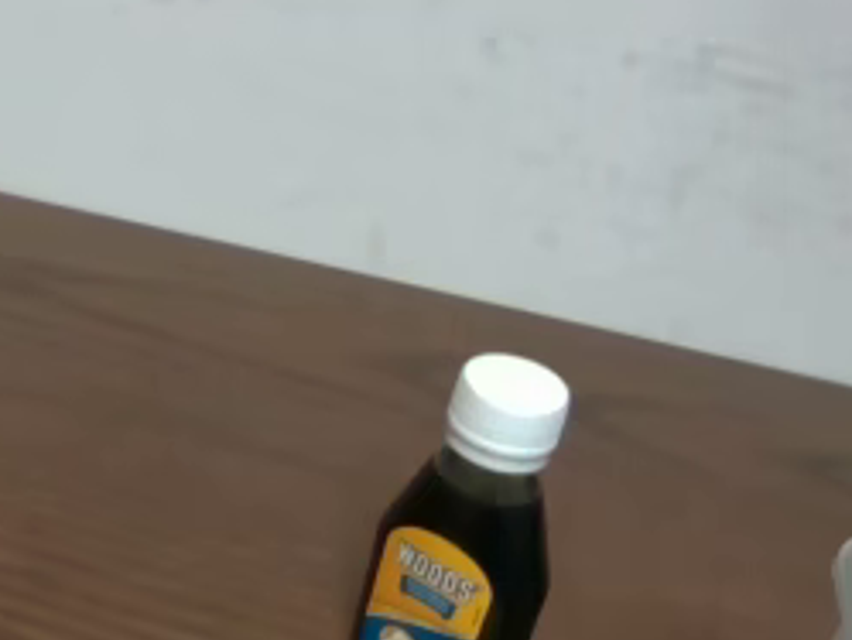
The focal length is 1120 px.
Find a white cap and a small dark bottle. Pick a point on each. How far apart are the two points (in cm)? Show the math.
White cap: pixel (501, 419), depth ≈ 29.0 cm
Small dark bottle: pixel (456, 586), depth ≈ 31.4 cm
Offset across the image ≈ 4.8 cm
Depth offset = 31.4 - 29.0 = 2.4 cm
Total distance = √(offset across the image² + depth offset²) = √(4.8² + 2.4²) = 5.4 cm
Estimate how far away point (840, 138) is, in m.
0.537
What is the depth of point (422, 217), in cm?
60.0
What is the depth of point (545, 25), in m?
0.539
